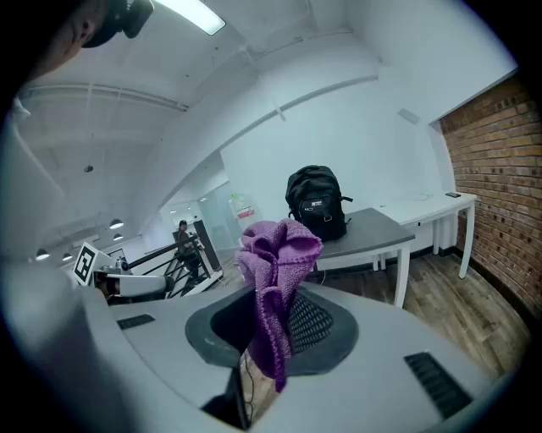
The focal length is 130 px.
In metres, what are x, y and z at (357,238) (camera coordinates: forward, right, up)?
(0.674, 0.496, -0.122)

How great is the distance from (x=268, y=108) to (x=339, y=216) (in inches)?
57.96

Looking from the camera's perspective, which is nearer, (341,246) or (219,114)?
(341,246)

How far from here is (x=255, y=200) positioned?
1.64 m

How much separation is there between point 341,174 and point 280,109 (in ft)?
3.38

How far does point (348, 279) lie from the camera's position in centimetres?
131.2

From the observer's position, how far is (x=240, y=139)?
1.54 metres

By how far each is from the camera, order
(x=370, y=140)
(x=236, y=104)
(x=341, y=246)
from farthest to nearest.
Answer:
(x=236, y=104)
(x=370, y=140)
(x=341, y=246)

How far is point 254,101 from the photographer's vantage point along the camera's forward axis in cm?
129.5

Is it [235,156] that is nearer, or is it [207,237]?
[235,156]

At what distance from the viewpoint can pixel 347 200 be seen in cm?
79.2

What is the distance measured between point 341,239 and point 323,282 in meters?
0.96

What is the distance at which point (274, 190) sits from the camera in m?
1.52

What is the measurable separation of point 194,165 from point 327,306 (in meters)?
2.50

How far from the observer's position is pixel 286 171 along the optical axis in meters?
1.41

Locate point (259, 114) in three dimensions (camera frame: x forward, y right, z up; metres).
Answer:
(1.312, -0.175, 1.274)

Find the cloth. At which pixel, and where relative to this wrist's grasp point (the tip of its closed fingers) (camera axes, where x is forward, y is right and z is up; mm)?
(275, 271), offset (-12, 8, 11)

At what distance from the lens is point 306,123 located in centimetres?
119.5
